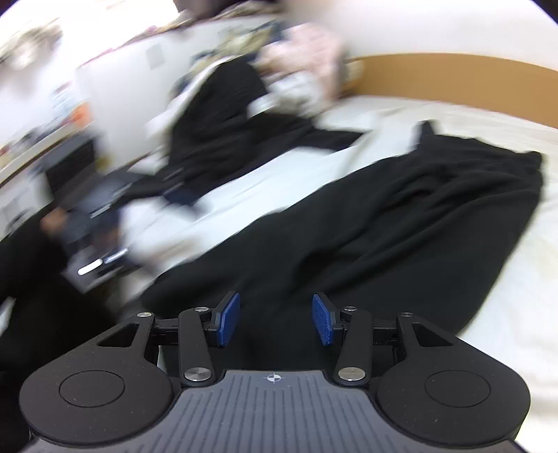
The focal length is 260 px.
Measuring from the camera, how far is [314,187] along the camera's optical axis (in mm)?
413

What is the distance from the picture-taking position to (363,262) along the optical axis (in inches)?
8.76

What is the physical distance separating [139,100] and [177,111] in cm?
71.1

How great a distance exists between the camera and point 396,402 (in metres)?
0.041

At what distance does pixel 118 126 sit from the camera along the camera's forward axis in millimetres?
1127

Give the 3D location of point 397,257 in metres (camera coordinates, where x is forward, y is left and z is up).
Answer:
(0.214, -0.106, -0.021)

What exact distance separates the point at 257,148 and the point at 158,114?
967 mm

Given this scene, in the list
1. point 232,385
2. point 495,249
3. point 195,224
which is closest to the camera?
point 232,385

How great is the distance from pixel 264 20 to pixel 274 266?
1.701 metres

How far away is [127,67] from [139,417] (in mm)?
1585

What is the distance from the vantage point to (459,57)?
63.1 cm

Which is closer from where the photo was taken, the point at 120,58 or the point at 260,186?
the point at 260,186

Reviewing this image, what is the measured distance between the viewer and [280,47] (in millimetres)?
779

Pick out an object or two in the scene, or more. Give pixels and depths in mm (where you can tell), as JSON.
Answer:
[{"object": "long black garment", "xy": [384, 227], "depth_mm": 262}, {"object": "orange-brown headboard", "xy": [453, 73], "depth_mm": 699}, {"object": "white bed", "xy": [506, 296]}]

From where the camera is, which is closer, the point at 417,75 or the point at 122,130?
the point at 417,75

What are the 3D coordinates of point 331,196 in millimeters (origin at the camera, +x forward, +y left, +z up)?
(335, -70, 49)

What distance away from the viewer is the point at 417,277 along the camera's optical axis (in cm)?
18.9

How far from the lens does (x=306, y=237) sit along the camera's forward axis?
26.1cm
